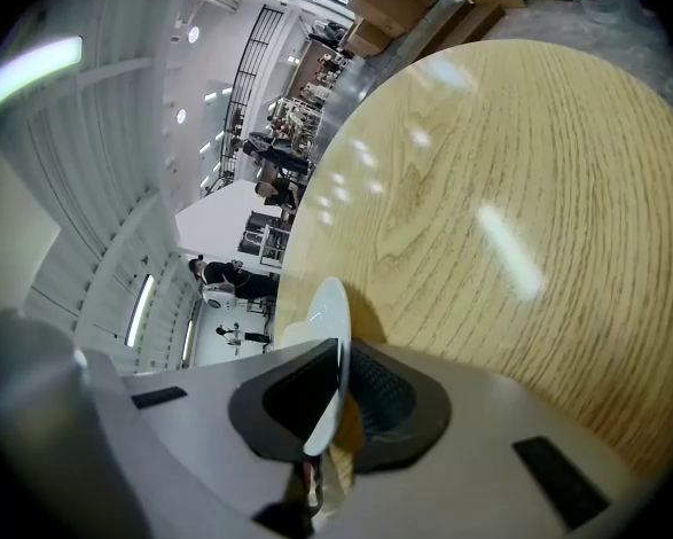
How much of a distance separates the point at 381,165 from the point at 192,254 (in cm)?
470.6

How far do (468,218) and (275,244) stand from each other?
12.041ft

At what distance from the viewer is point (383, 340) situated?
0.11 metres

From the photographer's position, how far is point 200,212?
374.7cm

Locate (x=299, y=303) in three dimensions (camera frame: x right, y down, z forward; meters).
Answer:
(-0.061, 0.056, 0.283)

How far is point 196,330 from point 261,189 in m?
4.79

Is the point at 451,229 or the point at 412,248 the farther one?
the point at 412,248

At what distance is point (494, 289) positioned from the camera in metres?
0.06

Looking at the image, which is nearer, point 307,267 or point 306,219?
point 307,267

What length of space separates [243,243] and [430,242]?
14.438ft

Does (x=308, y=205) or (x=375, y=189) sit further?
(x=308, y=205)

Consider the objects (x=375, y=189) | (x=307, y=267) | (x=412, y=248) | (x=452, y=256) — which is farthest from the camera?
(x=307, y=267)

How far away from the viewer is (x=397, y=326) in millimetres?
100

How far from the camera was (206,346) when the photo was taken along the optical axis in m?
4.29

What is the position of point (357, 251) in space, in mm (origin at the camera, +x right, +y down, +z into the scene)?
(19, -16, 155)

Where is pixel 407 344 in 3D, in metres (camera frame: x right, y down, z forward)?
(0.040, 0.043, 0.090)

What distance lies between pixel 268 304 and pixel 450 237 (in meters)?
5.66

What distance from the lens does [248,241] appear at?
382.9 centimetres

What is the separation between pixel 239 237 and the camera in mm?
3910

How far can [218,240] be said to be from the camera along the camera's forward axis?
3.67 m

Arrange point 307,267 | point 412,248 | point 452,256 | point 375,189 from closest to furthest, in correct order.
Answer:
point 452,256
point 412,248
point 375,189
point 307,267

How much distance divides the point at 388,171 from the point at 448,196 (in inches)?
2.76

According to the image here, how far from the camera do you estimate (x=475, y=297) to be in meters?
0.06
